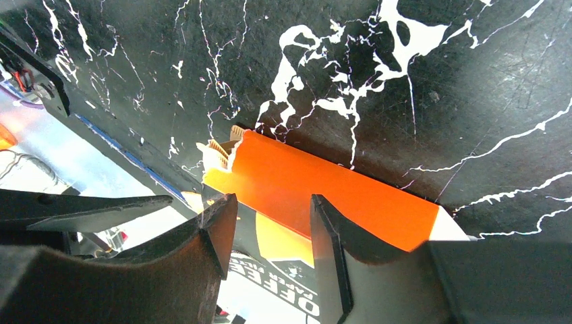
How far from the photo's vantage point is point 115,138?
1.154 feet

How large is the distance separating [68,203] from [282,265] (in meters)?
0.150

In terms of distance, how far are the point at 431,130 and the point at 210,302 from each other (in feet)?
0.394

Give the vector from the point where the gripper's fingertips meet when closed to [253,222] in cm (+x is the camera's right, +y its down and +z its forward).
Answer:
(-1.0, 1.5, 1.5)

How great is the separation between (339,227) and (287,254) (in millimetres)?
83

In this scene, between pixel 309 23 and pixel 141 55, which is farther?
pixel 141 55

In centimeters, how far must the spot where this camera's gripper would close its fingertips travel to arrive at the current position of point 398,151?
7.2

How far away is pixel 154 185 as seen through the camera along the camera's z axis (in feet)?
1.251

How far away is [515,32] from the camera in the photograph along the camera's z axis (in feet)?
0.323

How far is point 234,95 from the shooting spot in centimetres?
19.1

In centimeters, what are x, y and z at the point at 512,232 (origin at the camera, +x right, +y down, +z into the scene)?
(12.0, 3.6, 15.3)

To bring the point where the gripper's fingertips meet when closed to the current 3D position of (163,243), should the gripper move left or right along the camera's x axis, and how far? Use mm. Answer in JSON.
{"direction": "left", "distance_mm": 27}

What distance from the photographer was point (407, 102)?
5.30 inches

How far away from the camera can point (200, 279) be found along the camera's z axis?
86 millimetres

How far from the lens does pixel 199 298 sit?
0.085m

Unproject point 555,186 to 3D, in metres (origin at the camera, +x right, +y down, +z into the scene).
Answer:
(0.117, 0.009, 0.126)

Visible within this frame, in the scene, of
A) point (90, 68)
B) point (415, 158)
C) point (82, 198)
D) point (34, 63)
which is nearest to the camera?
point (415, 158)

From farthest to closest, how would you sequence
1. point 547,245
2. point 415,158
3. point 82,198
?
1. point 82,198
2. point 415,158
3. point 547,245

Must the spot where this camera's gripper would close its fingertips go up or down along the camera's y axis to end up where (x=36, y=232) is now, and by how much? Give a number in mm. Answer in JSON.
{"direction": "down", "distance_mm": 29}

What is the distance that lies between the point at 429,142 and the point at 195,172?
0.226m

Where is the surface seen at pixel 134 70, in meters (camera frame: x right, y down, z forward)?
(-0.120, -0.075, 0.229)

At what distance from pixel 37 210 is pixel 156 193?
21.8 centimetres

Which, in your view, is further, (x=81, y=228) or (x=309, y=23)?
(x=81, y=228)

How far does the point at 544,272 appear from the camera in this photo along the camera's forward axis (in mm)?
31

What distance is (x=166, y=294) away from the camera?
0.203 feet

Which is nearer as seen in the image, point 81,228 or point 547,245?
point 547,245

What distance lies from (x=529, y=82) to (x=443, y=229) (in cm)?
8.7
